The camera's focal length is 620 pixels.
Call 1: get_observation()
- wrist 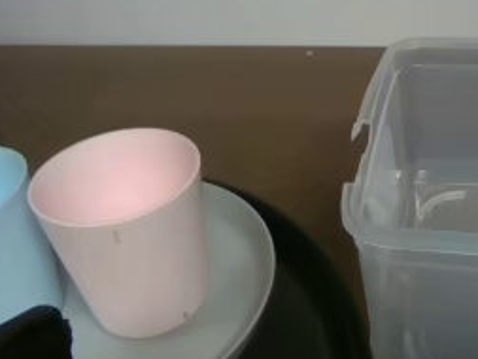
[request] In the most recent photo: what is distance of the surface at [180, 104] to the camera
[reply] roughly 21.9 inches
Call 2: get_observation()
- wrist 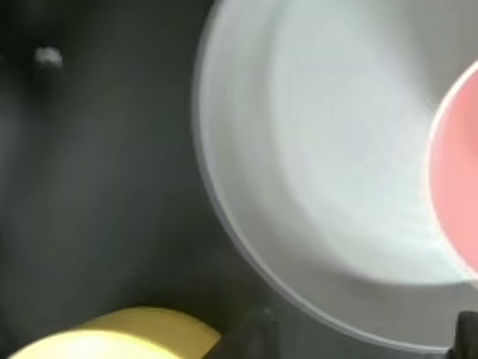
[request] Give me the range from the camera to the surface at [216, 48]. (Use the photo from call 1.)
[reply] roughly 25.8 inches
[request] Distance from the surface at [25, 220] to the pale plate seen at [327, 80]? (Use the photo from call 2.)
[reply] roughly 6.2 inches
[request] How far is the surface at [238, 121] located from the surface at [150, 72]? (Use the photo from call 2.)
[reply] roughly 1.9 inches
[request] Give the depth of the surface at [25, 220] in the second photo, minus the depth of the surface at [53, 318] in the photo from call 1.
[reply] 8.2 inches
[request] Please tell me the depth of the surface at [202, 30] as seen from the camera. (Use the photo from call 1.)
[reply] roughly 25.9 inches
